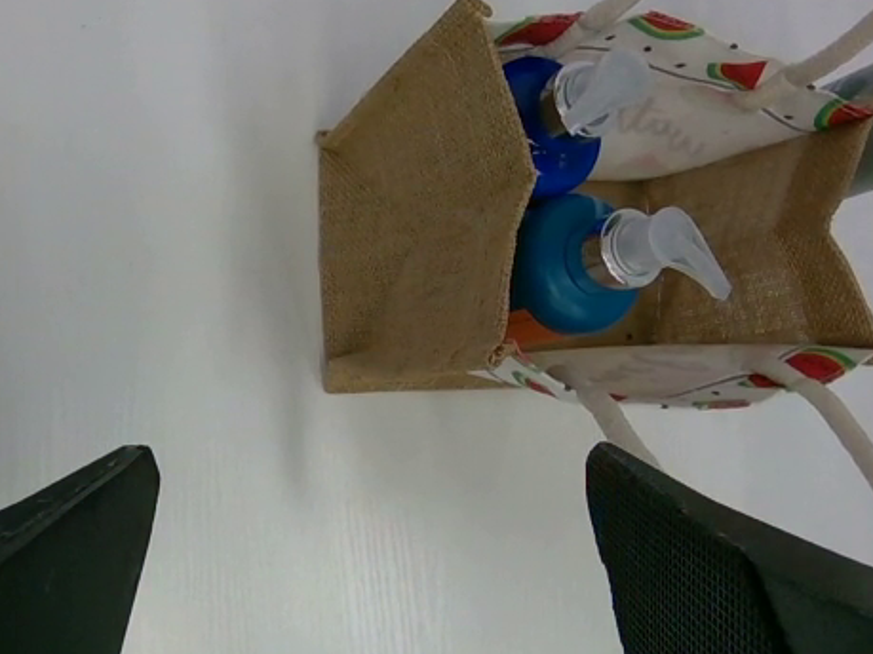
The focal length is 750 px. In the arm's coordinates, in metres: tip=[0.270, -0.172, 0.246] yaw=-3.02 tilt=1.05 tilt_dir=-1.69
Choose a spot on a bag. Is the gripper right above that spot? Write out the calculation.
Bag: pixel (719, 101)
Going straight down, the gripper lands at: (194, 464)
Gap right in the picture ≈ 0.213 m
Gap up in the picture ≈ 0.162 m
Picture right, in the arm's axes = (cos(yaw), sin(yaw)) = (cos(-3.02), sin(-3.02)) = (-0.993, -0.121)
Picture up, in the arm's axes = (-sin(yaw), cos(yaw)) = (0.121, -0.993)
Move = gap right × picture right + gap up × picture up = 0.213 × (-0.993, -0.121) + 0.162 × (0.121, -0.993) = (-0.192, -0.187) m
Goal = tip + move = (0.270, -0.172) + (-0.192, -0.187) = (0.078, -0.359) m
Distance to move = √((-0.192)² + (-0.187)²) = 0.268 m
Lined up (within 0.02 m)? 0.268 ≥ 0.02, so no
